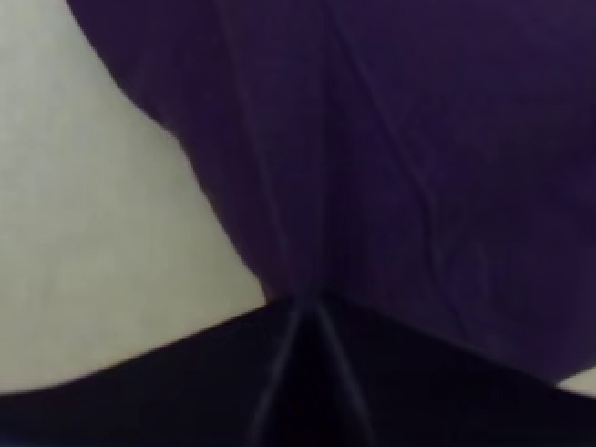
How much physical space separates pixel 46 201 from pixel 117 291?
3.2 centimetres

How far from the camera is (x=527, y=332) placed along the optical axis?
0.165 m

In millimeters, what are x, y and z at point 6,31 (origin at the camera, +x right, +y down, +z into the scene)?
(-84, -53, 160)

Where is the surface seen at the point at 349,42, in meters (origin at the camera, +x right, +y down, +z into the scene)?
(0.013, -0.046, 0.154)

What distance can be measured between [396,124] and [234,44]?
0.046 metres

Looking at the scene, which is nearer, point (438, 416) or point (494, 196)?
point (438, 416)

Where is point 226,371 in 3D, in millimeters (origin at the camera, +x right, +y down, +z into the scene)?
(-8, 16, 67)

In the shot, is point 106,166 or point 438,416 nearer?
point 438,416

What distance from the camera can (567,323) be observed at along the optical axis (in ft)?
0.541

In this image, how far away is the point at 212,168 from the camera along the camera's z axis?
15.6 cm

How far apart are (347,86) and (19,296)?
0.110 metres

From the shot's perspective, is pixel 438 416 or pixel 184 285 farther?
pixel 184 285

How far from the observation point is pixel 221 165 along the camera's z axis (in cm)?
15.5

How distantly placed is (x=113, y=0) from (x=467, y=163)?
10.2 centimetres

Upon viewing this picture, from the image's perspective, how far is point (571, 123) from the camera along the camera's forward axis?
0.523ft

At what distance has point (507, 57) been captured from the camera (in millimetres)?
156

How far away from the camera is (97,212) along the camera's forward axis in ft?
0.548

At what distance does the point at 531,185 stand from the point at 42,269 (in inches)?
5.43

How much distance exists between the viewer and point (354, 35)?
0.154 m

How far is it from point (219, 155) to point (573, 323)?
0.355ft

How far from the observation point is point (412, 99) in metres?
0.156
